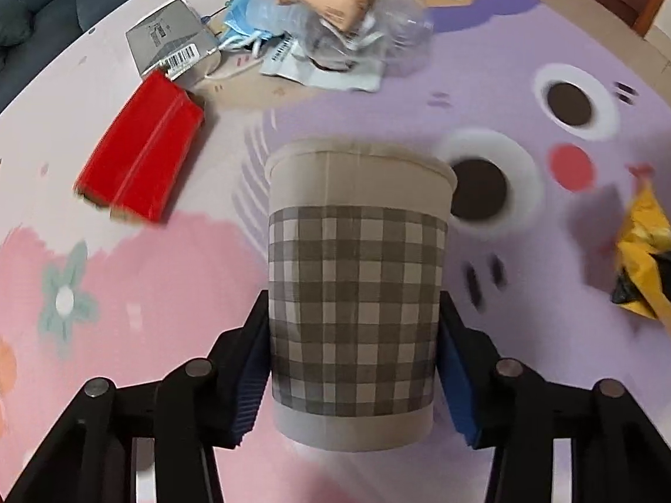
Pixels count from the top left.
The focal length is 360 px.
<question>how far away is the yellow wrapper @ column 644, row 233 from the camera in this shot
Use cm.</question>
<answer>About 12.2cm</answer>
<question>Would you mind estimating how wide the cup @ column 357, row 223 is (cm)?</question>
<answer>About 4.9cm</answer>
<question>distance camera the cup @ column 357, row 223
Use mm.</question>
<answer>About 92mm</answer>
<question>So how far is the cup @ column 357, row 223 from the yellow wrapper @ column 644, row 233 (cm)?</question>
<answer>About 13.0cm</answer>
